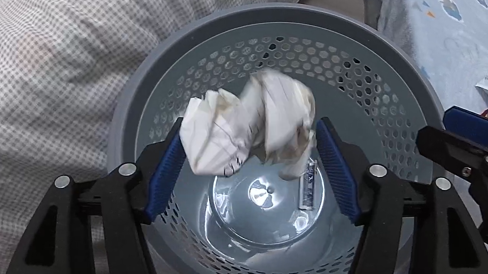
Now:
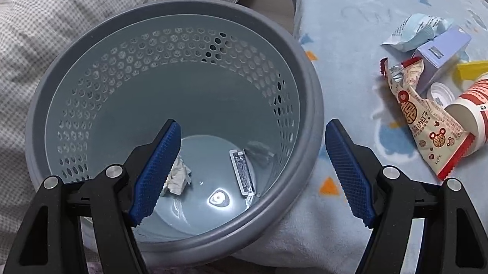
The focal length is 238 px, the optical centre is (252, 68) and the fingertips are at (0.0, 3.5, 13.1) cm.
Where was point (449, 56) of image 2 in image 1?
out of view
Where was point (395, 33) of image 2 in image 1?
[487, 77]
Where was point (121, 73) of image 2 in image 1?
[215, 79]
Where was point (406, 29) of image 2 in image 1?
out of view
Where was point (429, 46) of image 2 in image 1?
out of view
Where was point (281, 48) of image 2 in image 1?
[412, 83]
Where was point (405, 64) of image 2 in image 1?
out of view
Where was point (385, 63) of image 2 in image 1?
[487, 114]
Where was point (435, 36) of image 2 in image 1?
out of view
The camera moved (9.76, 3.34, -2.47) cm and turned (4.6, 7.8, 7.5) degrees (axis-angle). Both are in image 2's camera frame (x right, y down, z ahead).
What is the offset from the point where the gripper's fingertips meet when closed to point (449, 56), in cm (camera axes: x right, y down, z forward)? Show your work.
Same point in image 1: out of view, so can't triangulate
Depth by eye ≈ 18.9 cm
Right of the camera ≈ 21.0 cm
Down from the camera ≈ -1.2 cm
Offset = (right, down, depth) − fingertips = (21.0, -1.2, 18.9) − (0.0, 3.5, 13.1) = (21.0, -4.7, 5.8) cm
Between the fingers? no
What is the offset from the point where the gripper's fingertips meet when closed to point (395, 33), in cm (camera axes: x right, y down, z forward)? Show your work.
Same point in image 1: (487, 77)
Lens distortion: too large to triangulate
Depth by eye ≈ 25.3 cm
Right of the camera ≈ 17.6 cm
Down from the camera ≈ -4.3 cm
Offset = (right, down, depth) − fingertips = (17.6, -4.3, 25.3) − (0.0, 3.5, 13.1) = (17.6, -7.8, 12.2) cm
Between the fingers? no
